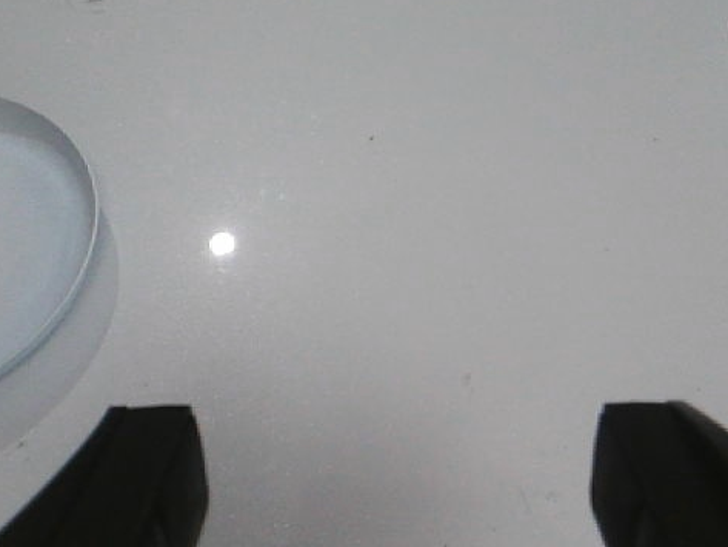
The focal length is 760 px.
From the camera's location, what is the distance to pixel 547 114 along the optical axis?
44.0cm

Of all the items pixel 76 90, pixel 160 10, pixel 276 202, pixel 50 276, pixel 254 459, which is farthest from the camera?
pixel 160 10

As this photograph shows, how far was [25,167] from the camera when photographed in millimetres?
409

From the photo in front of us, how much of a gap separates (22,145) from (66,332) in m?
0.119

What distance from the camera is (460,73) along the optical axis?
1.489ft

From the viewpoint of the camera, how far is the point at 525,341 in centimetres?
36.7

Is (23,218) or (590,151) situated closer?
(23,218)

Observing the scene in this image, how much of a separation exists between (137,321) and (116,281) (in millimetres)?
25

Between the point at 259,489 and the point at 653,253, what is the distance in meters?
0.231

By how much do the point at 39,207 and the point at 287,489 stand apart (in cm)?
19.7

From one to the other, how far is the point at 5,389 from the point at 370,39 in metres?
0.282

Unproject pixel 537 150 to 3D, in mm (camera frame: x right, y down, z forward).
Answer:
(99, -70, 426)

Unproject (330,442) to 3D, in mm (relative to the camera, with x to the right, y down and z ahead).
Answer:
(-15, 75, 340)

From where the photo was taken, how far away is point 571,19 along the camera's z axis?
48.0 cm

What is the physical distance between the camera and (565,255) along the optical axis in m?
0.392

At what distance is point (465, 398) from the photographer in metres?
0.352

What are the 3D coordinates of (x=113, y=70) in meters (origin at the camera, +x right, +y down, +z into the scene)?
(-0.147, -0.119, 0.447)

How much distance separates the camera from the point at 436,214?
40.2cm

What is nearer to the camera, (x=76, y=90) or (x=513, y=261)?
(x=513, y=261)

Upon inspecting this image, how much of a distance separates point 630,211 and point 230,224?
21.4cm

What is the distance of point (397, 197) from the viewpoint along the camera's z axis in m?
0.407

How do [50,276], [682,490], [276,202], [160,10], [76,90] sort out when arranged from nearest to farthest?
[682,490]
[50,276]
[276,202]
[76,90]
[160,10]

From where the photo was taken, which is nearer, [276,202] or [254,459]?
[254,459]
